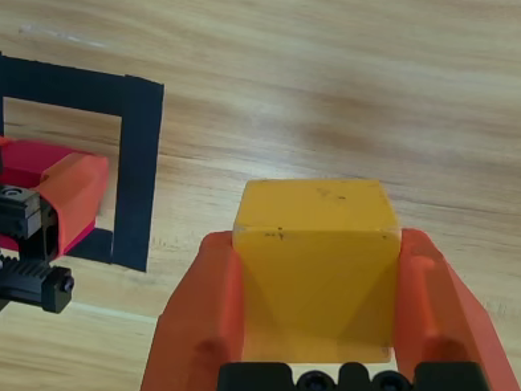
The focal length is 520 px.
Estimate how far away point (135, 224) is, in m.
0.28
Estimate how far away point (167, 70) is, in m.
0.25
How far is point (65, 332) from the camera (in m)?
0.30
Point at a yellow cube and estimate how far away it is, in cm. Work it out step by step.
Location: (316, 243)
Endpoints: (244, 271), (395, 271)
Apparent span = 395 - 244 = 151 px
Physical span ≈ 4.0 cm
Distance from the camera = focal length · physical span / apparent span = 520 · 4.0 / 151 = 13.8 cm
